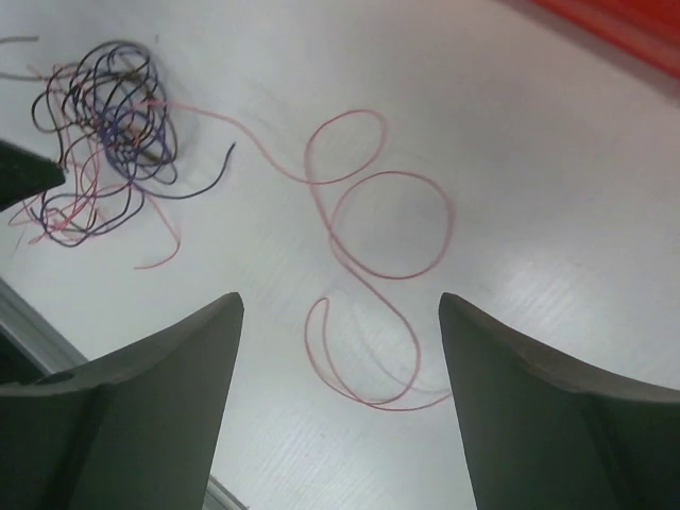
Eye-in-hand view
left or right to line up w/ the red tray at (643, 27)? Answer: right
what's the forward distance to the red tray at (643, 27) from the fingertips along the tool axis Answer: 14.8 centimeters
